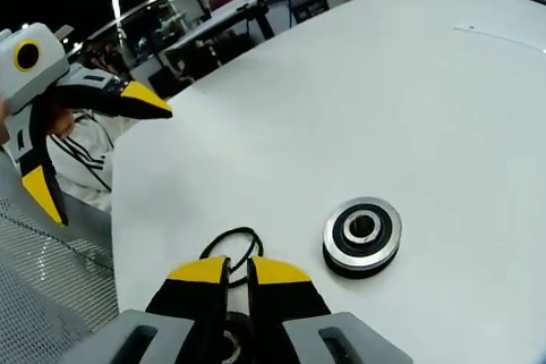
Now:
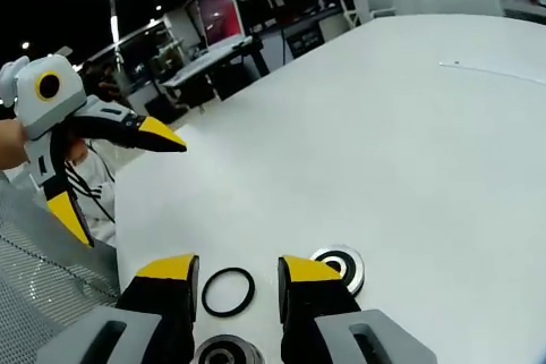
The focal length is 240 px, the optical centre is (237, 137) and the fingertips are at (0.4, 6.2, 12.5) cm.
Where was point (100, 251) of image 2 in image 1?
[98, 225]
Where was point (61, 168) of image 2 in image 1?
[40, 141]
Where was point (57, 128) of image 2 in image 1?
[38, 100]
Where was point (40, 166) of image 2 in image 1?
[18, 140]
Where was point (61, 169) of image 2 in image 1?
[40, 142]
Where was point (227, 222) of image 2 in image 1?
[230, 184]
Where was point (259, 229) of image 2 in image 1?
[267, 189]
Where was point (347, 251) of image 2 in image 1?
[380, 205]
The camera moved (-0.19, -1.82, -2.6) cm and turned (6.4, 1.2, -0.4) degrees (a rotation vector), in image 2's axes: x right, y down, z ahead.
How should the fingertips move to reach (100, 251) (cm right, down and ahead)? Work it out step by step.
Match in image 1: (98, 225)
Lens distortion: too large to triangulate
Depth by eye ≈ 25.1 cm
Right of the camera ≈ -18.0 cm
Down from the camera ≈ 14.8 cm
Offset = (right, down, depth) − fingertips = (-18.0, 14.8, 25.1) − (0.4, 6.2, 12.5) = (-18.4, 8.6, 12.6) cm
Between the fingers? no
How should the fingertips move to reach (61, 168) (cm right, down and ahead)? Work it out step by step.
Match in image 1: (40, 141)
Lens distortion: too large to triangulate
Depth by eye ≈ 17.5 cm
Right of the camera ≈ -16.1 cm
Down from the camera ≈ 2.8 cm
Offset = (right, down, depth) − fingertips = (-16.1, 2.8, 17.5) − (0.4, 6.2, 12.5) = (-16.5, -3.4, 5.0) cm
Between the fingers? no
